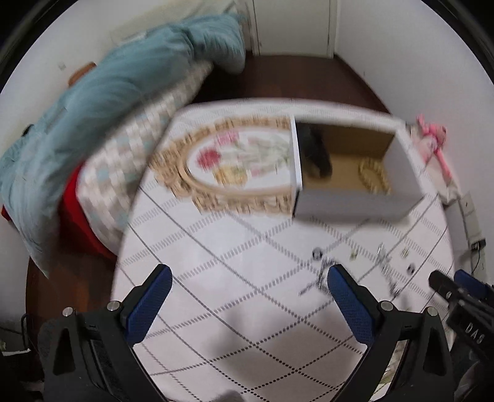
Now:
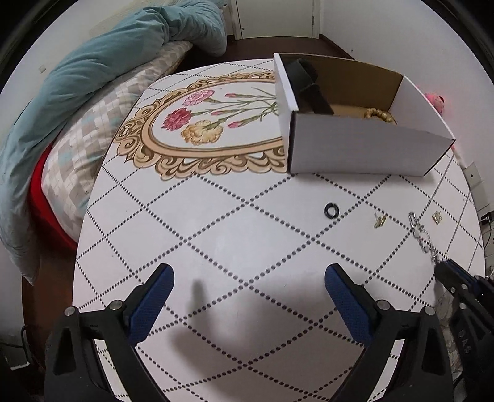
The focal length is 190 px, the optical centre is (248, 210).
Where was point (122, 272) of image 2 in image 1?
hidden
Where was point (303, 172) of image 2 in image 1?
[303, 214]
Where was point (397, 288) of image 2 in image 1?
hidden
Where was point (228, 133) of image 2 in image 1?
[251, 179]
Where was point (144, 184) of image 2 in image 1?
[183, 211]
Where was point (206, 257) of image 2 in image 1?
[232, 271]
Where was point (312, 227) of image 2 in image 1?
[305, 256]
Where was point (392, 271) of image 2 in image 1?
hidden
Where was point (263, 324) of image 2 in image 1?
[267, 318]
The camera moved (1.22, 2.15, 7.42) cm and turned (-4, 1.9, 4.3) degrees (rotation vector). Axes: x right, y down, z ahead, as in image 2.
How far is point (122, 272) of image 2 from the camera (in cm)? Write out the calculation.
Same point in image 1: hidden, so can't triangulate
Depth by eye ~ 14.7 cm
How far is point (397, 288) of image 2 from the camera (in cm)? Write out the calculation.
Same point in image 1: hidden, so can't triangulate
Depth by eye ~ 11.6 cm
